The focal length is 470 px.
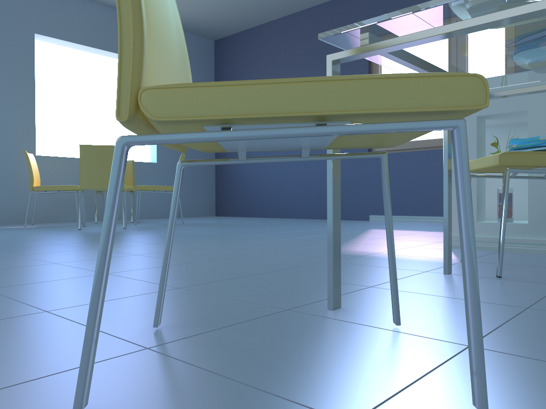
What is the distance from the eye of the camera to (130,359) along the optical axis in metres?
0.72

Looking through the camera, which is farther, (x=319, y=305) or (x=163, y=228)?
(x=163, y=228)

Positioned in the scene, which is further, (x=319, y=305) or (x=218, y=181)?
(x=218, y=181)

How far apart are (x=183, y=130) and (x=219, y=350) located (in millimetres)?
362

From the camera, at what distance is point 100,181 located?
3944 millimetres

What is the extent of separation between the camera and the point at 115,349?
0.76m

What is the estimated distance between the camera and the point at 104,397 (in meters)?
0.58

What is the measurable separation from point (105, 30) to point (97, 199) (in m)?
2.06

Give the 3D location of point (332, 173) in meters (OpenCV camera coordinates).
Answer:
(0.13, -0.07, 1.02)

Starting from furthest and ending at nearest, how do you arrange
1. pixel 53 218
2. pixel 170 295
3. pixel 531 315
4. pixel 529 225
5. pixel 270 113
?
pixel 53 218 > pixel 529 225 > pixel 170 295 > pixel 531 315 > pixel 270 113

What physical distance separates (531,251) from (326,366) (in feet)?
5.58

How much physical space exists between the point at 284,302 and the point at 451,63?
718 millimetres

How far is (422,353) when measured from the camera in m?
0.74

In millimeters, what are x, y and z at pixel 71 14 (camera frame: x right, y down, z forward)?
(-2215, -2086, 5190)

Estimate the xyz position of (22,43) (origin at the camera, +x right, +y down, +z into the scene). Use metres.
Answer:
(-2.55, -1.64, 4.82)

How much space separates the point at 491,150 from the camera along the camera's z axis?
8.17 feet

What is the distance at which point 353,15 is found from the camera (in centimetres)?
518

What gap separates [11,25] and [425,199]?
4.47m

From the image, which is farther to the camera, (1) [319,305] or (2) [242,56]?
(2) [242,56]

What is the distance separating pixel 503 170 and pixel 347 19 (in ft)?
13.4

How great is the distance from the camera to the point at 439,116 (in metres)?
0.56

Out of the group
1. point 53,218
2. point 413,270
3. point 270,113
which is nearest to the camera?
point 270,113

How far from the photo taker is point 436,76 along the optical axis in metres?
0.51
